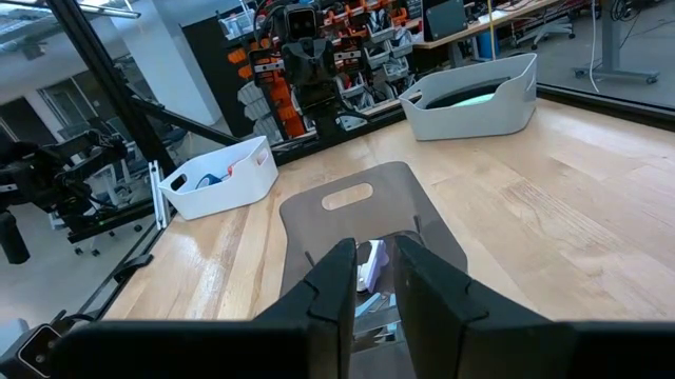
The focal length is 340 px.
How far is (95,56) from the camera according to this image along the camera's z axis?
24.64 inches

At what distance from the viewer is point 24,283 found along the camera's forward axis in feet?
9.531

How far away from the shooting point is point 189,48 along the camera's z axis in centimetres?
456.4

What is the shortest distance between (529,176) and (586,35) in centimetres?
459.1

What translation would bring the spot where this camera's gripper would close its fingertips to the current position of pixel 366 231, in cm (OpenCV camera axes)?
(2.0, 2.5, 27.4)

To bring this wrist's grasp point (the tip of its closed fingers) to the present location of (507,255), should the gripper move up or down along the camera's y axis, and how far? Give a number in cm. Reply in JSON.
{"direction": "down", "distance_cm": 3.7}

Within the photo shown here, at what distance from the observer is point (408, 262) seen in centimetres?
8.6

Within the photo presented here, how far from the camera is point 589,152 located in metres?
0.395

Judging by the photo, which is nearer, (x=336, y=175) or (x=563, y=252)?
(x=563, y=252)

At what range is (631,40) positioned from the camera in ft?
10.464

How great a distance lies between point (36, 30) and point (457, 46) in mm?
4893

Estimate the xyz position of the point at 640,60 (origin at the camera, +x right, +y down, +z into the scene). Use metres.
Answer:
(2.427, -1.062, 2.730)

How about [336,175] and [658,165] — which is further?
[336,175]

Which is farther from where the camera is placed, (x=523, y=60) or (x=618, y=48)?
(x=618, y=48)

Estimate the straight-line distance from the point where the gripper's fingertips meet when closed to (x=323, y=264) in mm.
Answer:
30

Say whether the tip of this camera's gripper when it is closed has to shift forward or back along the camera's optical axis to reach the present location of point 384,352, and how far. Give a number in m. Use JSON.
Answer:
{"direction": "forward", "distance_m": 0.097}

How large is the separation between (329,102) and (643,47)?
3.608m

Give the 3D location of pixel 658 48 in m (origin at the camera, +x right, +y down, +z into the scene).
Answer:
(2.624, -1.179, 2.793)

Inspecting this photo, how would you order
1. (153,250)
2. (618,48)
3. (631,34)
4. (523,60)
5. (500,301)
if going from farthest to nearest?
(631,34) → (618,48) → (153,250) → (523,60) → (500,301)

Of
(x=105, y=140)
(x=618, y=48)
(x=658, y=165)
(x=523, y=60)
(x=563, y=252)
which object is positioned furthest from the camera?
(x=618, y=48)

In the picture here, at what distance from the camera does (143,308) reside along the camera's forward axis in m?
0.432

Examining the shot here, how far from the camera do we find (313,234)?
378 millimetres

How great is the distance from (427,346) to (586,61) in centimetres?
396.1

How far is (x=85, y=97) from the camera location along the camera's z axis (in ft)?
13.887

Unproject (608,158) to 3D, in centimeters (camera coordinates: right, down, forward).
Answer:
(29.6, -3.7, 37.2)

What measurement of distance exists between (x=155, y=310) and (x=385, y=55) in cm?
208.6

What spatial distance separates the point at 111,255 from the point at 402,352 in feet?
11.362
